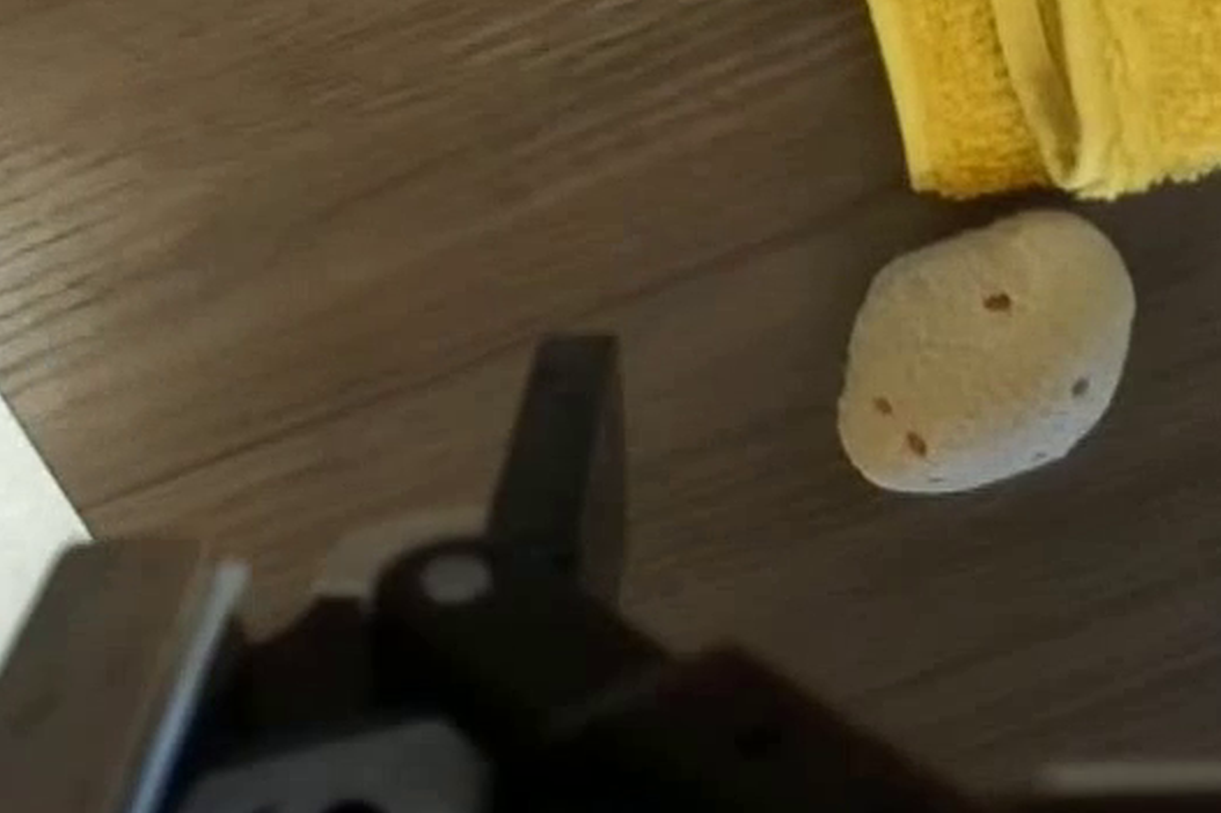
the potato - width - 0.055 metres
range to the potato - 0.288 metres
